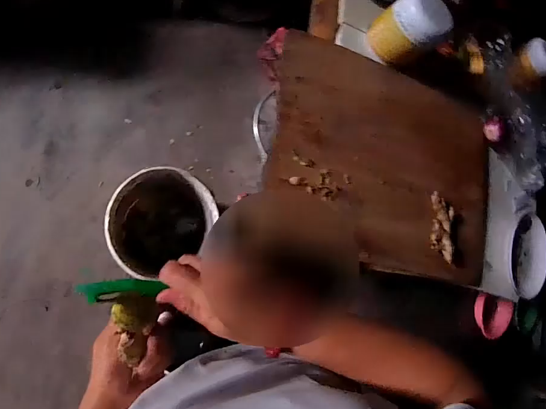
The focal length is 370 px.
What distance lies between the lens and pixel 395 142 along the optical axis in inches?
25.07

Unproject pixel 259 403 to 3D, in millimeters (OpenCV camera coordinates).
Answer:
(-7, 150, 252)

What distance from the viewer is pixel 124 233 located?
46.16 inches

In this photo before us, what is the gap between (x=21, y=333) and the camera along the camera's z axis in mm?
1087

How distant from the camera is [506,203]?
2.454ft

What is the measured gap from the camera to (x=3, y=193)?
1127 millimetres

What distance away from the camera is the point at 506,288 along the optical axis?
2.393ft

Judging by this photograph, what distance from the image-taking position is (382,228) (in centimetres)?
58.0

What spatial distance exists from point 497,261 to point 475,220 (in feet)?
0.406

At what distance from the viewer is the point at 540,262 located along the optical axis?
29.01 inches

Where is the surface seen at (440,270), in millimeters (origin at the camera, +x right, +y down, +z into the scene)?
(309, 109, 620)

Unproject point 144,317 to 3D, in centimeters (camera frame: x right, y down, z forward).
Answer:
(-12.3, 10.8, 33.0)

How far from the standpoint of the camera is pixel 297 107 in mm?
554
